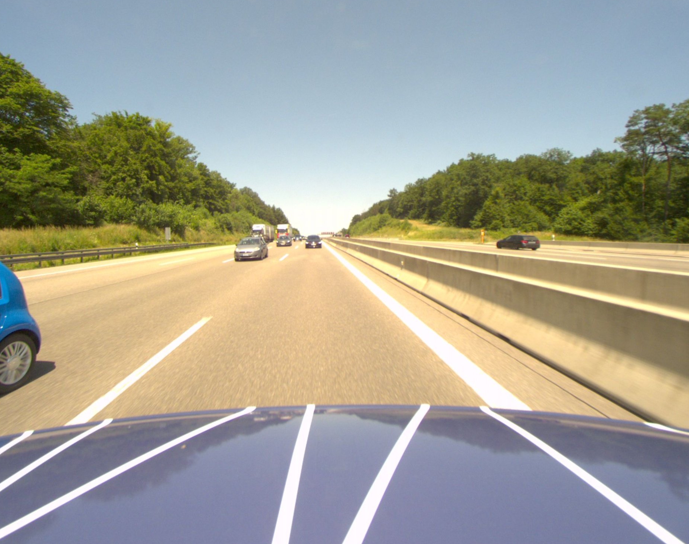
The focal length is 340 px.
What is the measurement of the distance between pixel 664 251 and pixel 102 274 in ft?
116

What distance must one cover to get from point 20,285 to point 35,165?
3474 cm

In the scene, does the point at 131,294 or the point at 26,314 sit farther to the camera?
the point at 131,294

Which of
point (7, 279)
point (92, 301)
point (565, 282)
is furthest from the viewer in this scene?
point (92, 301)

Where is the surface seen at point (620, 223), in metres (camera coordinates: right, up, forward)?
(41.16, 7.73, 55.40)

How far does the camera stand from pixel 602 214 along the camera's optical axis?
5861cm

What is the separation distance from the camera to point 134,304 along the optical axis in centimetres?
835

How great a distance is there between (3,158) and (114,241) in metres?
11.3

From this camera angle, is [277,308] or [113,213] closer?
[277,308]

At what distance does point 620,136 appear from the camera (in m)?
60.8

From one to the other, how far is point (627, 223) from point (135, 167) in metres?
73.0

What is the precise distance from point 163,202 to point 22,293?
195 ft

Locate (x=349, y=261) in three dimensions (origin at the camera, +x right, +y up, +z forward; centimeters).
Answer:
(11, 69, 1948)

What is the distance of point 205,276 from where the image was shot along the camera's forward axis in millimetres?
13863

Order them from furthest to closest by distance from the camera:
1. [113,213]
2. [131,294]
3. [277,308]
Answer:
[113,213] → [131,294] → [277,308]

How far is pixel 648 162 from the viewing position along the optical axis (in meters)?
58.9

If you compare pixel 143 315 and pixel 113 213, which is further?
pixel 113 213

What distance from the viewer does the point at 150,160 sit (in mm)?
46667

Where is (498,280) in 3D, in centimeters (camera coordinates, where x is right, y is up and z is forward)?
(373, -16, 891)

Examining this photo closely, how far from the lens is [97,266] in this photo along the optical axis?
65.7 ft

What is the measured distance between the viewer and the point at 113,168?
49.2 meters

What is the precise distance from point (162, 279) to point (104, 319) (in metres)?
6.73

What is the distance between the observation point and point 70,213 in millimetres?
32533
